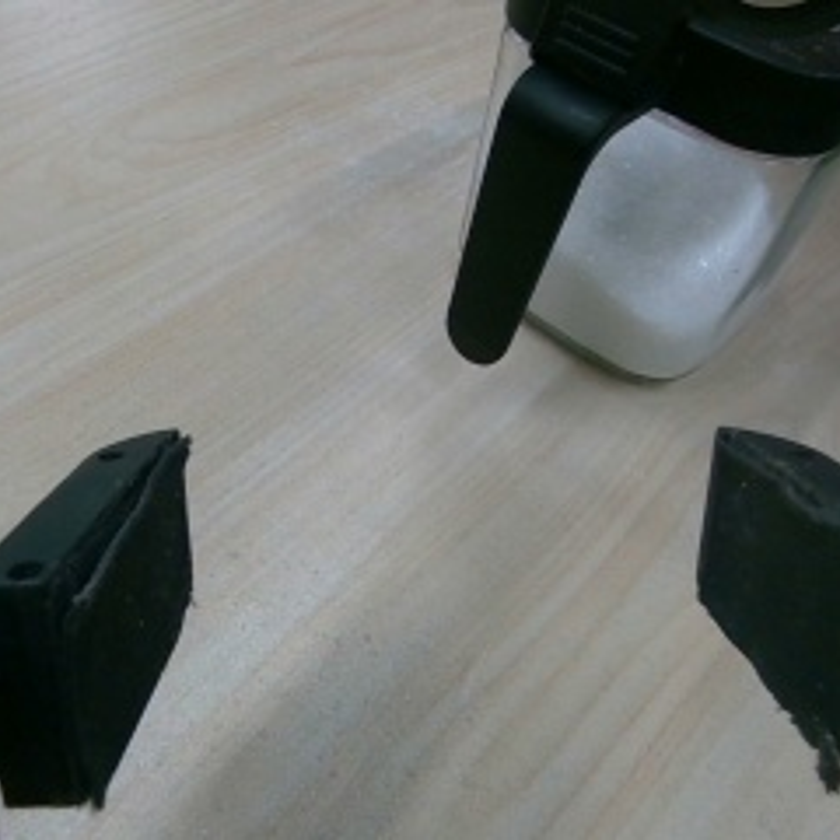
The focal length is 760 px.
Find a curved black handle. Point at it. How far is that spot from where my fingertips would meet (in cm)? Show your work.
Where the fingertips would meet: at (453, 470), depth ≈ 11.4 cm
Curved black handle: at (561, 120), depth ≈ 12.7 cm
Ahead = object depth - fingertip depth = 12.7 - 11.4 = 1.3 cm
Right of the fingertips ≈ 1.9 cm
Down from the fingertips ≈ -5.8 cm
Straight-line distance = √(ahead² + right² + down²) = √(1.3² + 1.9² + (-5.8)²) = 6.2 cm
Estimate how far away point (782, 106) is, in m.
0.126
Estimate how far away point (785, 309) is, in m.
0.212
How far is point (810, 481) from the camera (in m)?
0.080
